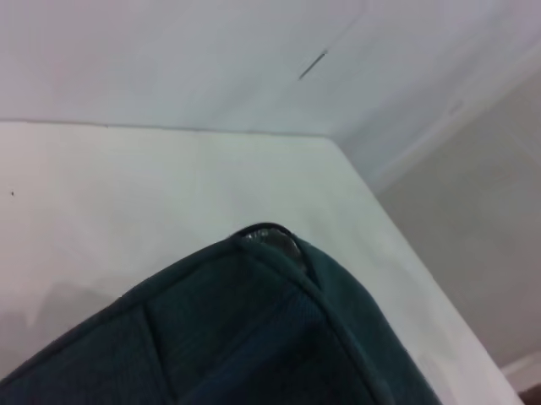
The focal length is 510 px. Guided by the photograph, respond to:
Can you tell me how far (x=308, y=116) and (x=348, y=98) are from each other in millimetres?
72

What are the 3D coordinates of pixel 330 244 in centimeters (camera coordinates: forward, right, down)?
(67.8, 8.6, 5.2)

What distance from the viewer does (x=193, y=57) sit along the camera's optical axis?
0.470 metres

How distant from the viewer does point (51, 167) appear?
0.416 metres

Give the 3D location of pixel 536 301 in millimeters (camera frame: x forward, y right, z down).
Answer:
(1502, 783, 280)

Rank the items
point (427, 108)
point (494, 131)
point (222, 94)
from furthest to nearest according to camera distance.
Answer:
point (494, 131) → point (427, 108) → point (222, 94)

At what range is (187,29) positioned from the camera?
1.411ft

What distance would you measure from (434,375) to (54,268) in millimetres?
505

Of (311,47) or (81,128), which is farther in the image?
(311,47)

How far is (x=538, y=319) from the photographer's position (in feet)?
4.956

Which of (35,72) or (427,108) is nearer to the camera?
(35,72)

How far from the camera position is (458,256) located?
1.579 meters

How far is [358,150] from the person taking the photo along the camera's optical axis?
3.545ft

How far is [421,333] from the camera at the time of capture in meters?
0.711

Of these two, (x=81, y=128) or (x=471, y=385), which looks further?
(x=471, y=385)

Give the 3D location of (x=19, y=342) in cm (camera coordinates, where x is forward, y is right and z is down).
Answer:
(31.3, -14.8, 8.3)

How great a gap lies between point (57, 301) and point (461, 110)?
3.810 feet

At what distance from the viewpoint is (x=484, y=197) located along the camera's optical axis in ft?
4.973

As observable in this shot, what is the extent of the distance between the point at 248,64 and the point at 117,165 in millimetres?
171

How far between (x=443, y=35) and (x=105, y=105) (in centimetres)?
52.6

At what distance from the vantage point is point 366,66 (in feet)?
2.307

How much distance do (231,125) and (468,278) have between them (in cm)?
119.3

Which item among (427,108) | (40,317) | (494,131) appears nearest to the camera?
(40,317)
